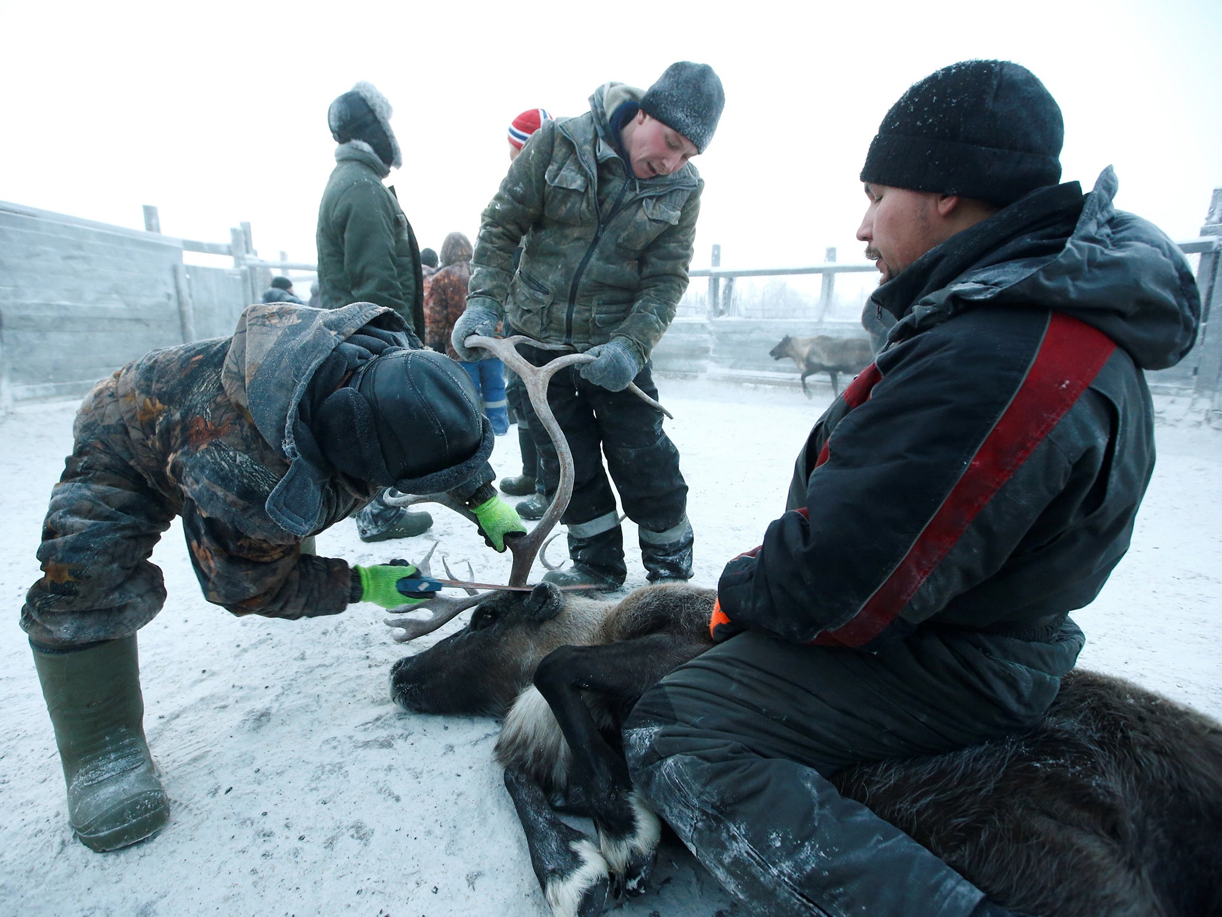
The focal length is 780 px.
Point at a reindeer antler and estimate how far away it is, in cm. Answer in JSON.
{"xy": [554, 508], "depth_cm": 174.0}
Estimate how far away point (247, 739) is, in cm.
151.1
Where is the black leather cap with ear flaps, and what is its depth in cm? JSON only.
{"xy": [407, 423], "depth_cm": 122.0}
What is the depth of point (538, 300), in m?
2.063
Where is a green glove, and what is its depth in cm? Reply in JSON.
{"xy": [389, 584], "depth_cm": 159.9}
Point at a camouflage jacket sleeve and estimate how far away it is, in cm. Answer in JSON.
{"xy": [508, 221], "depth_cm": 200.8}
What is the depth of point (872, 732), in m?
1.101
